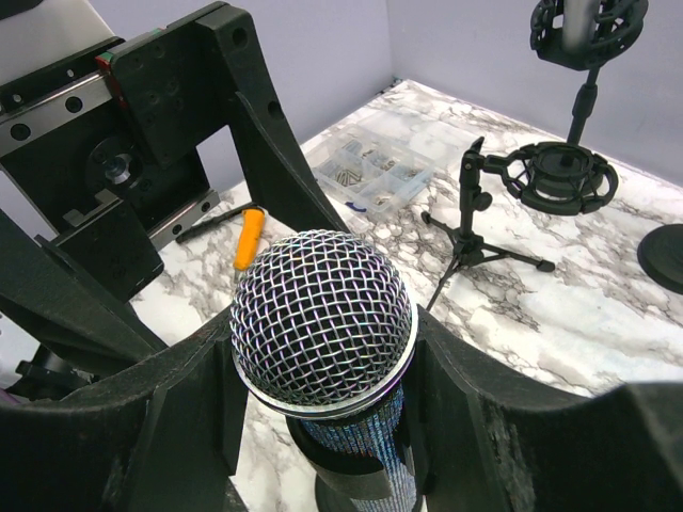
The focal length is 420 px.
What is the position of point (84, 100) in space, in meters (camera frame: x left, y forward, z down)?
(0.096, 0.154, -0.058)

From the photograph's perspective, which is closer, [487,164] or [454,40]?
[487,164]

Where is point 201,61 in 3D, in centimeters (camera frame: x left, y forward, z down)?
(6.0, 17.5, -8.3)

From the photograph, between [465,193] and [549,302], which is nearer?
[465,193]

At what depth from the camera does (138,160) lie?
7.37 inches

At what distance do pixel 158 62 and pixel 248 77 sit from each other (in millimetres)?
35

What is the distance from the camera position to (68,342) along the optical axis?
14.5 cm

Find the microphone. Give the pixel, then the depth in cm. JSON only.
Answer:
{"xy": [320, 320], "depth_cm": 9.3}

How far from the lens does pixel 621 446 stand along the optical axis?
0.04 metres

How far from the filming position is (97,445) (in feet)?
0.18

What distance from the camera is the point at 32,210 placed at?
0.63 meters

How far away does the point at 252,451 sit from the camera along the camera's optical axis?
471 mm

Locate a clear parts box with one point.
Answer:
(368,171)

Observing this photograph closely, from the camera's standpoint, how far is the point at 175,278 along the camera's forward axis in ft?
2.15

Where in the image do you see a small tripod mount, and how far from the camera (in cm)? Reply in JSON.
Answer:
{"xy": [555, 176], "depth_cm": 37.7}

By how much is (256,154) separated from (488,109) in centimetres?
71.6

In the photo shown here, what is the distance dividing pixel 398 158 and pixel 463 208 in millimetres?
272

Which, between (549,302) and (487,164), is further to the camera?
(549,302)

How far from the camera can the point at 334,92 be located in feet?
2.85

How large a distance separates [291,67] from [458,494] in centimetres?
81.1
